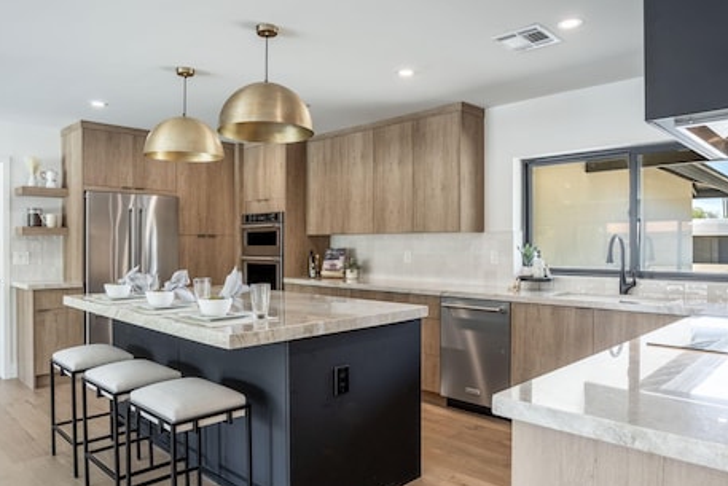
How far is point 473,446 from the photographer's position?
11.0ft

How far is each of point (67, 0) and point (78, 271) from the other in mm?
3118

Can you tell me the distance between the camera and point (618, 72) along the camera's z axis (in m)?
3.64

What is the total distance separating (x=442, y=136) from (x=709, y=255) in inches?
83.1

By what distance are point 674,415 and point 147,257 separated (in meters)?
5.22

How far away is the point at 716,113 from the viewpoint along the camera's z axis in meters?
1.41

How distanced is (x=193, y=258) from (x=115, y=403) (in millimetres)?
3344

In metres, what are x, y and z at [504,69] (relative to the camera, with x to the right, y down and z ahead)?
(0.91, -1.12, 3.59)

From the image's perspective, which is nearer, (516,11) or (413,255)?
(516,11)

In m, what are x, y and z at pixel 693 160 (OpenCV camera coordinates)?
(2.24, -0.56, 3.72)

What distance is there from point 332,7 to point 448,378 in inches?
107

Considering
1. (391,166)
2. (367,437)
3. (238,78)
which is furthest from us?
(391,166)

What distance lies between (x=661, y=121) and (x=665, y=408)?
0.81 metres

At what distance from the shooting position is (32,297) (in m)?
4.78

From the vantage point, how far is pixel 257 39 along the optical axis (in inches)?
123

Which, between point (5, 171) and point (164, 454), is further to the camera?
point (5, 171)

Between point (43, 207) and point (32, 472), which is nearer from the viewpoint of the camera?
point (32, 472)

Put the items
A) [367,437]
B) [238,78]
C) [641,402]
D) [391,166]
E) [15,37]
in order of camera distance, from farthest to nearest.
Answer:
[391,166] → [238,78] → [15,37] → [367,437] → [641,402]

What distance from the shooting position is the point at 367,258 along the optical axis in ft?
18.1

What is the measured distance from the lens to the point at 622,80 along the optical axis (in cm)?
383

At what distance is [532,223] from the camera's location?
4485 mm

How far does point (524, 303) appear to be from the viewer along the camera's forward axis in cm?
372

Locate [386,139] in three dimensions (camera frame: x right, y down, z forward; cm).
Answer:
(20, -92, 493)
